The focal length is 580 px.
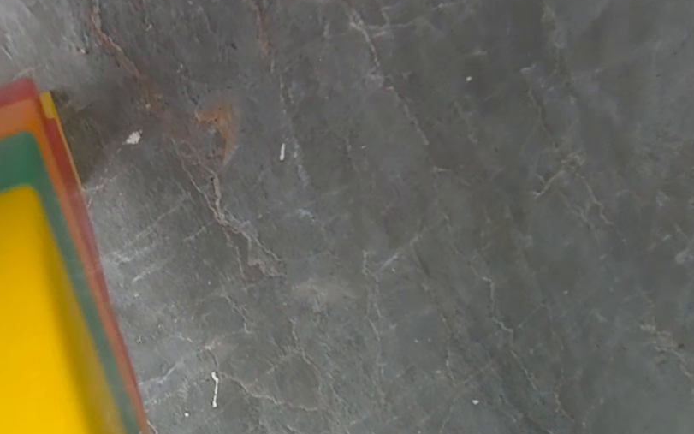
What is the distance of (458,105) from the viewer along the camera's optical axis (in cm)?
23.1

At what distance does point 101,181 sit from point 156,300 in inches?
1.86

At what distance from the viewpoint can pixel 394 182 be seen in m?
0.23

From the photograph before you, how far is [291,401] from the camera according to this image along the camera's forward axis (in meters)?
0.24

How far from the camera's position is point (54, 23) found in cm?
15.1

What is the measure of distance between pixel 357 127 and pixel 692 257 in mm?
179

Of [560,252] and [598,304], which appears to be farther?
[598,304]

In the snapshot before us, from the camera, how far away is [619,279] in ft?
0.99

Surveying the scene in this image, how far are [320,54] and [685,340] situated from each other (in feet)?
0.77

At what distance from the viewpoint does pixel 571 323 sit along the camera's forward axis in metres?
0.30

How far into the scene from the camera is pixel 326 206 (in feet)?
0.72

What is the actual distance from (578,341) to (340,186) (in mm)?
144

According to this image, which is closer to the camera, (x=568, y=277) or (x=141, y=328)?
(x=141, y=328)

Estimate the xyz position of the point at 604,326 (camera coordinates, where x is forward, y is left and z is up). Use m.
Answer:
(0.309, -0.105, -0.045)

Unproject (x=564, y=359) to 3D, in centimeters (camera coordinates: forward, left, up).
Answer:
(30.6, -8.9, -5.9)

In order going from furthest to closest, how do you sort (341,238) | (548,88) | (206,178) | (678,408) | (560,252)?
(678,408) → (560,252) → (548,88) → (341,238) → (206,178)

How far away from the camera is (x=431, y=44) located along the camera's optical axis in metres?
0.22

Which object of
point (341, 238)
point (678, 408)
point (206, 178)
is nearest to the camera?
point (206, 178)

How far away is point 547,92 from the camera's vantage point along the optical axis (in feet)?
0.81

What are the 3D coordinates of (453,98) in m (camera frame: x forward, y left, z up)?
(0.229, -0.034, 0.040)

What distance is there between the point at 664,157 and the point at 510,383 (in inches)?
4.18

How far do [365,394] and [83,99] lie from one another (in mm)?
165

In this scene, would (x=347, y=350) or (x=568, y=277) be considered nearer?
(x=347, y=350)
